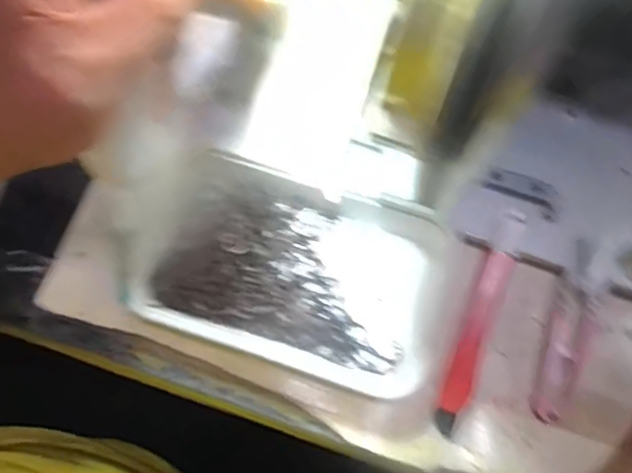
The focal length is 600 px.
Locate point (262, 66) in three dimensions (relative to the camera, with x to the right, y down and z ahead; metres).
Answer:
(-0.031, -0.099, 0.351)

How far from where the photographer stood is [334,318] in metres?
0.342

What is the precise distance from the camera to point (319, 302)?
1.132 feet

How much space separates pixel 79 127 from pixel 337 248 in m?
0.179

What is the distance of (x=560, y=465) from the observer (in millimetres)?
323

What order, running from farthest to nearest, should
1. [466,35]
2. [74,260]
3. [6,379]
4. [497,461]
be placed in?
[6,379], [74,260], [497,461], [466,35]

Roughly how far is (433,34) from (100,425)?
1.372 ft

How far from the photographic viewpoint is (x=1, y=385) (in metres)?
0.487

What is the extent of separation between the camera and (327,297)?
1.135 feet

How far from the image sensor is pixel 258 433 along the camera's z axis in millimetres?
497

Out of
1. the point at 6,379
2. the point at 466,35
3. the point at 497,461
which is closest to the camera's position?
the point at 466,35

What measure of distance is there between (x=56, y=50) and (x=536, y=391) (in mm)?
290

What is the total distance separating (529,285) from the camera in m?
0.341

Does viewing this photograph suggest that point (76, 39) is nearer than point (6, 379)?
Yes

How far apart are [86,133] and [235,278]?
144 millimetres

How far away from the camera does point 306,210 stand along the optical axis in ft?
1.180

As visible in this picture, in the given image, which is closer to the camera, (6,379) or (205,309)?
(205,309)

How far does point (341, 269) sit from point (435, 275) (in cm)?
5.4

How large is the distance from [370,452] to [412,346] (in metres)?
0.062

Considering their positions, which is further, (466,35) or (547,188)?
(547,188)

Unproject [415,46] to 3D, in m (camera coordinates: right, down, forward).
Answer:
(0.034, -0.064, 0.202)

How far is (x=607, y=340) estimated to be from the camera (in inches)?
13.29

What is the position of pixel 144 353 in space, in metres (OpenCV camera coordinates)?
(-0.098, 0.067, 0.341)
